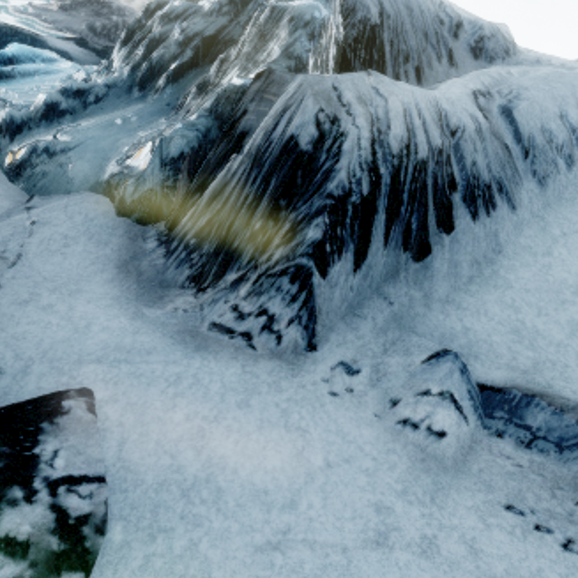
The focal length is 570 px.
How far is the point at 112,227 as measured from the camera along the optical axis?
24.2 ft

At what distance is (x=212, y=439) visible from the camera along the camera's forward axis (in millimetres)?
4276

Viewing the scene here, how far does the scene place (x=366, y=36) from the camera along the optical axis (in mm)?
9493

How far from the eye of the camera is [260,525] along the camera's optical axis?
3792 millimetres

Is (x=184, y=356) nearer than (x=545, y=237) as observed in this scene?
Yes

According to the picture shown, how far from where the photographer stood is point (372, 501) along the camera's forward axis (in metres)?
4.11

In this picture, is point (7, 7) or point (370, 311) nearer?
point (370, 311)

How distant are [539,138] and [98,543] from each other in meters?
7.09

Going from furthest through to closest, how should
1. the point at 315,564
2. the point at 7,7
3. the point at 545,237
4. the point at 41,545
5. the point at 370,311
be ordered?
the point at 7,7, the point at 545,237, the point at 370,311, the point at 315,564, the point at 41,545

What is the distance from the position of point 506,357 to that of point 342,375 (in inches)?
59.3

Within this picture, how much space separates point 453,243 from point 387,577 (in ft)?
12.2

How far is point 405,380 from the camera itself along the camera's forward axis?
4.93m

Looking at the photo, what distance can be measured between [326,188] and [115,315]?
8.13 feet

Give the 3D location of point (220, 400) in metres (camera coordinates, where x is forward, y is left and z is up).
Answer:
(4.61, 0.59, -0.92)

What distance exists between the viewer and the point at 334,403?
4.76 m

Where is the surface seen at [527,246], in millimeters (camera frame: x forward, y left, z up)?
(6837, -2557, 453)

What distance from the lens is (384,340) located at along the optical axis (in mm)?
5419

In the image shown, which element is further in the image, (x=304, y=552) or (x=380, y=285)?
(x=380, y=285)

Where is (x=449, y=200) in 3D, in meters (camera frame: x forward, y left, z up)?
(6.44, -1.64, 0.93)

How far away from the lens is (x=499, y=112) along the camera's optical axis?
25.1 ft

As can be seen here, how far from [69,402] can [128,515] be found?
114 centimetres

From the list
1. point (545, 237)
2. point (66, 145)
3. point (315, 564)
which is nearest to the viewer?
point (315, 564)

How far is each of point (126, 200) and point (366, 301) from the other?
12.3 feet
